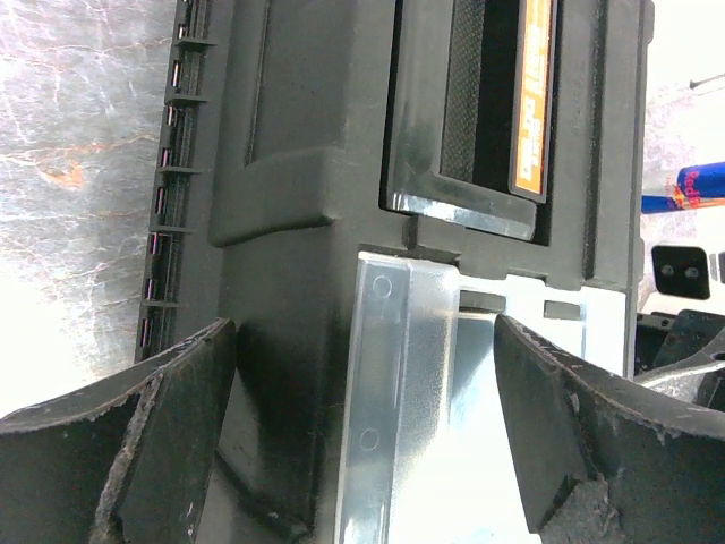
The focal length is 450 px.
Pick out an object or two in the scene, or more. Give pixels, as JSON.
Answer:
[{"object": "clear lid", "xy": [419, 397]}]

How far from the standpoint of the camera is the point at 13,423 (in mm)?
68

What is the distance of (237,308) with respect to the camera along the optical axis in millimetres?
151

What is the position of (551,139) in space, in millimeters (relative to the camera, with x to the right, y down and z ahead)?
(70, -52, 171)

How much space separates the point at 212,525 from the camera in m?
0.139

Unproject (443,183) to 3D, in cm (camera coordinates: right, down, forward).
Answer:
(2.3, -2.8, 13.9)

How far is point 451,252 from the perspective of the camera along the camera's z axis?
5.52 inches

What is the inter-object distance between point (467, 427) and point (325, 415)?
0.053m

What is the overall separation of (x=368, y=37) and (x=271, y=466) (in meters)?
0.127

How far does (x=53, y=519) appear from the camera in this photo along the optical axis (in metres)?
0.067

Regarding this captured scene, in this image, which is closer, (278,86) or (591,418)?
(591,418)

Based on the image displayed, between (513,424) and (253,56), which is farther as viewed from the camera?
(253,56)

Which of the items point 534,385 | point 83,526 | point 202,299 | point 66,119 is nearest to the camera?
point 83,526

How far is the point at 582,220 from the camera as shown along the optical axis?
0.592ft

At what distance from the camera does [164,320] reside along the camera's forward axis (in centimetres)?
19.0

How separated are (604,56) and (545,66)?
0.037 metres

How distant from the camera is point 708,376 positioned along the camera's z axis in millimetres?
253

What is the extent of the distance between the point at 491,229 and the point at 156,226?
0.444 ft
